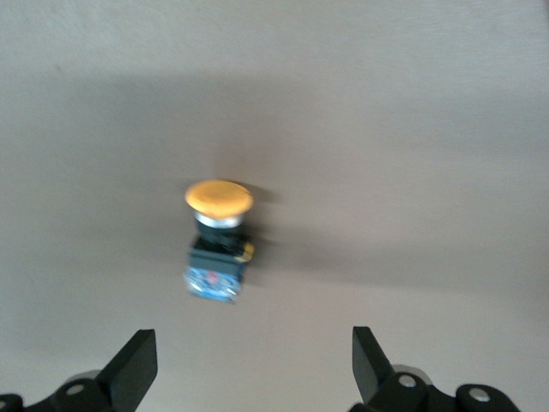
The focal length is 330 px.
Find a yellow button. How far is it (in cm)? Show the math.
Location: (220, 199)
Endpoints: (185, 199), (252, 199)
Span in the image = 252 - 185 = 67 px
Actual span: about 4.1 cm
Depth = focal length * actual span / span in the image = 330 * 4.1 / 67 = 20.2 cm
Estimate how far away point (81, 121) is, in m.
0.22
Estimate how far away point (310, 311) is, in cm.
25.8
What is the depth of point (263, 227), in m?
0.23
